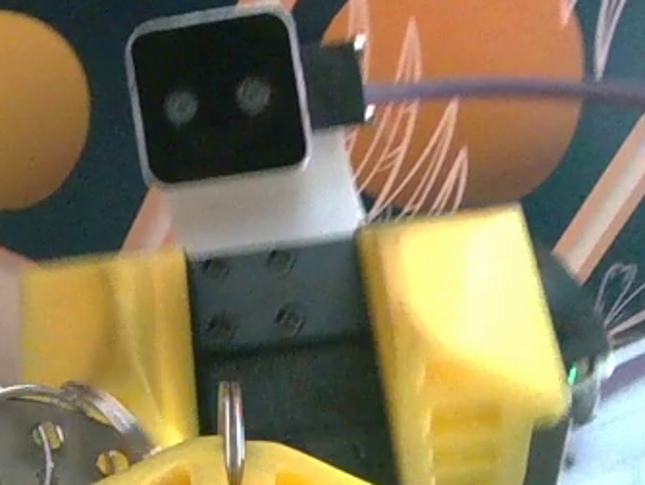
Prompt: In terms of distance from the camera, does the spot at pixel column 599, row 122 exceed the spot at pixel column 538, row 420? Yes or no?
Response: yes

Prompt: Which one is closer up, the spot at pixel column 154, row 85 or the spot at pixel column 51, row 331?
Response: spot at pixel column 51, row 331

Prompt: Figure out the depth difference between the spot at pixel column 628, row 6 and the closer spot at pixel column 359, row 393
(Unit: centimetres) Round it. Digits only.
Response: 48

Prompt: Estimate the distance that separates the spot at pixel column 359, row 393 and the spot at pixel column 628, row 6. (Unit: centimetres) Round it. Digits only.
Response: 58

